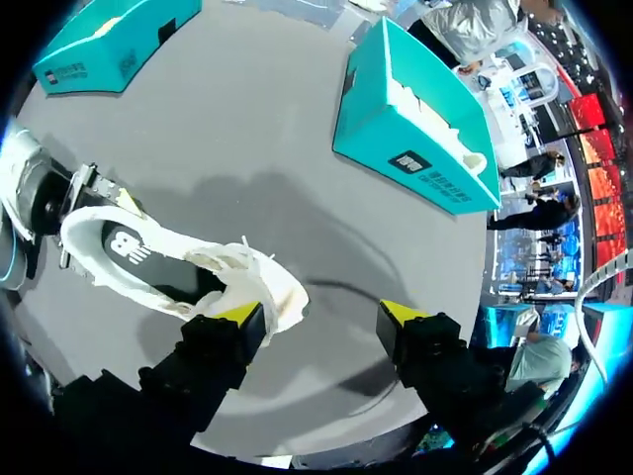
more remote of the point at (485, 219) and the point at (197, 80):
point at (485, 219)
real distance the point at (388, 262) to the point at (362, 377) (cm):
22.6
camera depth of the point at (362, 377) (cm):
31.4
